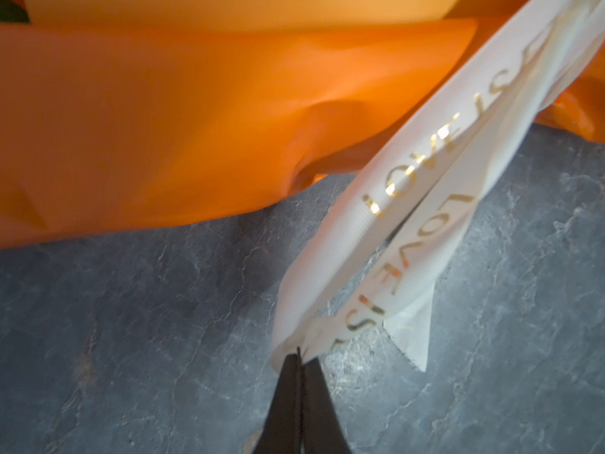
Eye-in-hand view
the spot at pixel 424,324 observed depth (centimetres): 15
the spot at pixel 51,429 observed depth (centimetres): 14
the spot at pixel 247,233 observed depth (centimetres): 14
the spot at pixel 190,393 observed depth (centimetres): 14
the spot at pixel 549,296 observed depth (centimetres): 15
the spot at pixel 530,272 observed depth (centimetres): 15
